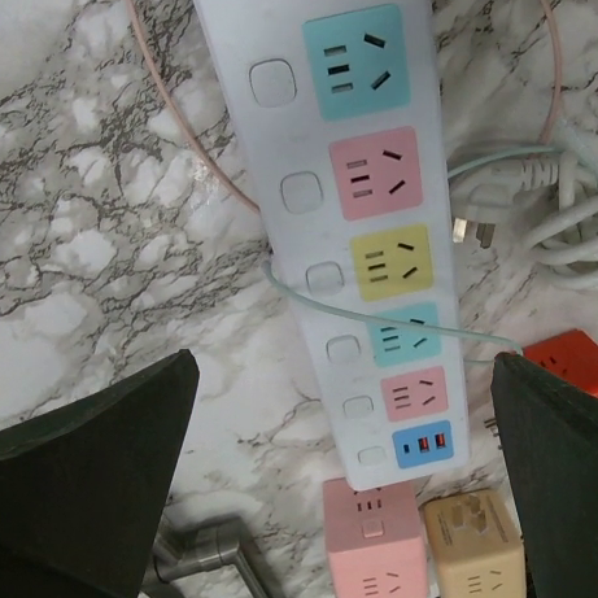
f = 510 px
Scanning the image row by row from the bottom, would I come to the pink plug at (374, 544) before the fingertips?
Yes.
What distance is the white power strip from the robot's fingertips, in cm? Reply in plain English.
The white power strip sits 10.7 centimetres from the gripper's fingertips.
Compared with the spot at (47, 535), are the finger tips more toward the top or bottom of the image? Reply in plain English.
The finger tips are nearer the top of the image than the spot at (47, 535).
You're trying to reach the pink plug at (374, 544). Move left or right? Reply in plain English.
The lateral correction needed for the pink plug at (374, 544) is to the right.
